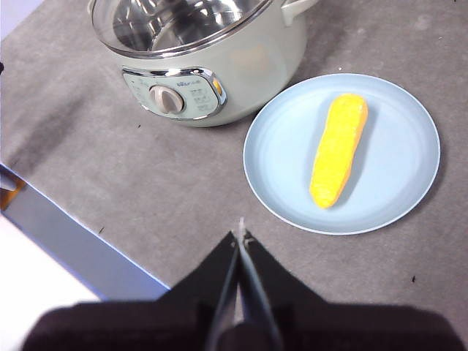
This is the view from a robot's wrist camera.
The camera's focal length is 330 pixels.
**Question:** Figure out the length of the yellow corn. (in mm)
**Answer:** 129

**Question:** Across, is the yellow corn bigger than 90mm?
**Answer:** No.

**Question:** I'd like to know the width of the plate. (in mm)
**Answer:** 199

